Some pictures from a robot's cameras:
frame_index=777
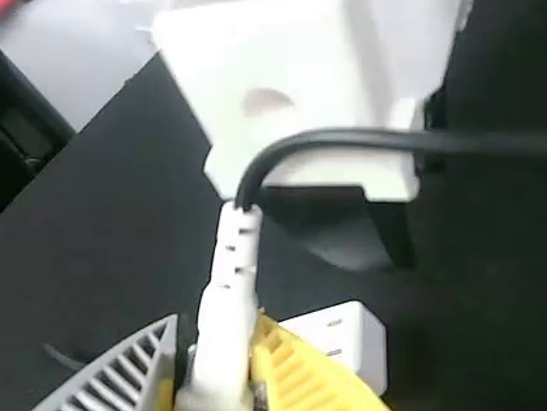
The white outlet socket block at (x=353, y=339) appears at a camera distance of 8.0 in.
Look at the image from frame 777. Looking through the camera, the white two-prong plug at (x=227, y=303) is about 4.6 in away.
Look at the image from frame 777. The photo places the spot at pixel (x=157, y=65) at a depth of 18.5 in.
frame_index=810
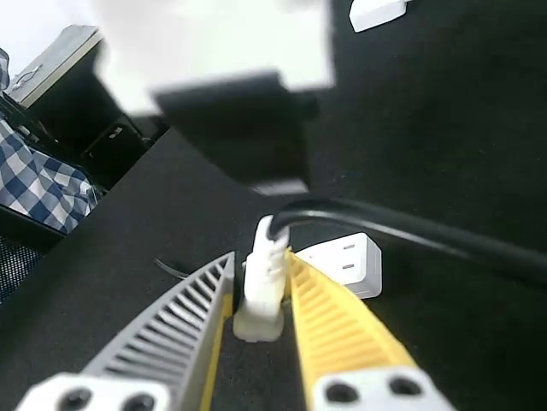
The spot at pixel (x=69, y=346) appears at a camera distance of 12.0 in.
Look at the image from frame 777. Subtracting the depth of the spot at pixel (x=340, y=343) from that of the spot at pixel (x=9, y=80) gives 47.9 in.
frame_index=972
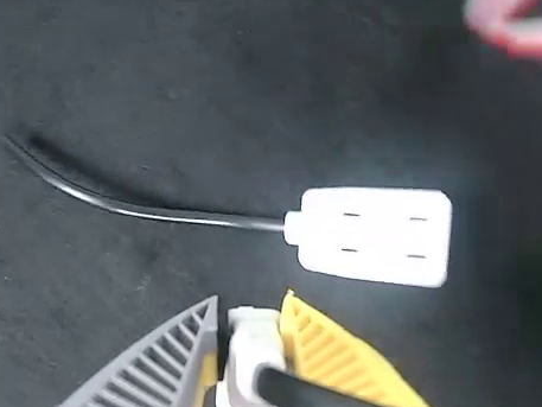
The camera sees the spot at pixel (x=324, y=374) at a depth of 4.0 in.
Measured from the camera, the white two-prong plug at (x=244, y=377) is 4.0 in away.
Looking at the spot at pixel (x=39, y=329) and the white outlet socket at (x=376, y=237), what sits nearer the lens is the white outlet socket at (x=376, y=237).
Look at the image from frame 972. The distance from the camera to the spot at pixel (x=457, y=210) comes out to 7.6 in.
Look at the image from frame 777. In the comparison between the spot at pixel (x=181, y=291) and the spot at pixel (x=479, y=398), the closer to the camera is the spot at pixel (x=479, y=398).
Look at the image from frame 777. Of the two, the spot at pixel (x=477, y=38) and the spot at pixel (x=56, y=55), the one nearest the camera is the spot at pixel (x=477, y=38).
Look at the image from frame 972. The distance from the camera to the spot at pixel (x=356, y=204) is 7.1 in.
